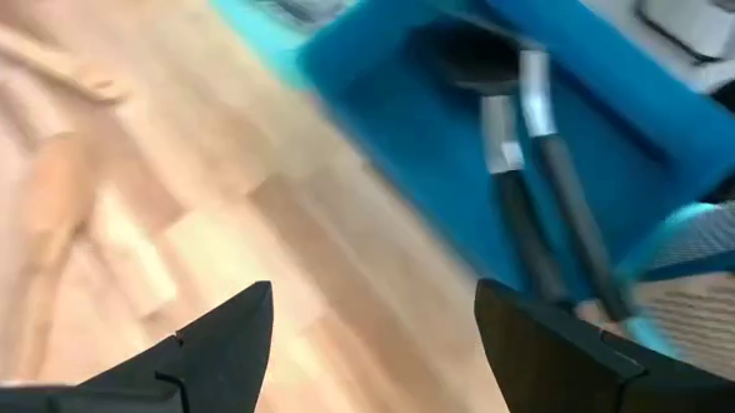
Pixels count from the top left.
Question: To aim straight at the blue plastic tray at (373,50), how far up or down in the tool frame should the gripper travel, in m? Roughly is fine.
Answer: 0.07 up

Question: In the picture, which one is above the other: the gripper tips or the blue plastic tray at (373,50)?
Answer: the blue plastic tray at (373,50)

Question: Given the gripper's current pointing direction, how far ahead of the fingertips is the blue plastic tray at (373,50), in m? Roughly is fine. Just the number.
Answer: 0.28

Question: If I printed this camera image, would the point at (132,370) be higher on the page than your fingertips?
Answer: no

